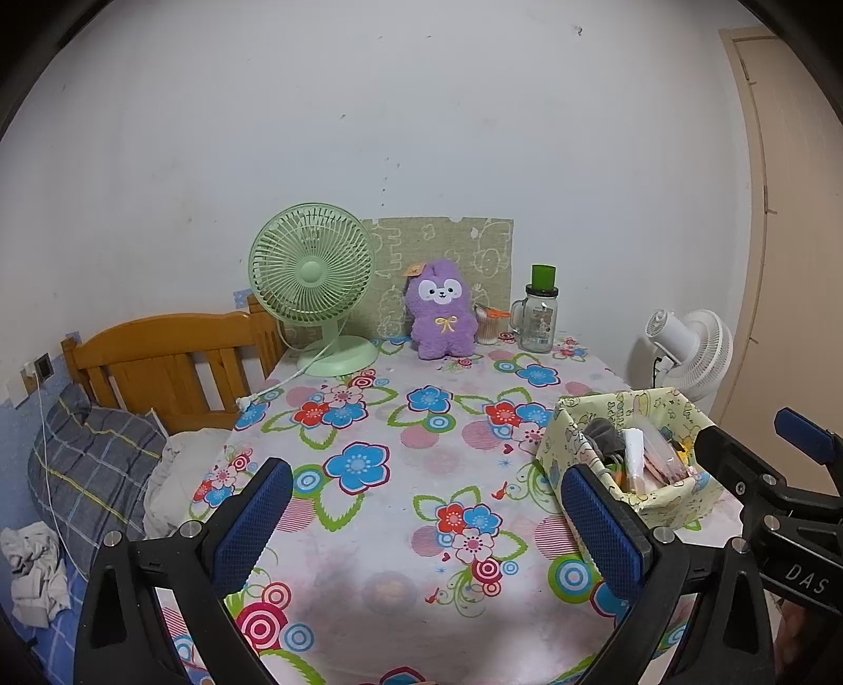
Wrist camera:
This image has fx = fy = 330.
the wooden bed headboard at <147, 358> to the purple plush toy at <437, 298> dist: 836 millimeters
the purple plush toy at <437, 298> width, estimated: 120 millimeters
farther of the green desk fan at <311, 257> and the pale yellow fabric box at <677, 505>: the green desk fan
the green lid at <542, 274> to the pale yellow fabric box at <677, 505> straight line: 521 millimeters
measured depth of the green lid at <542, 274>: 621 millimeters
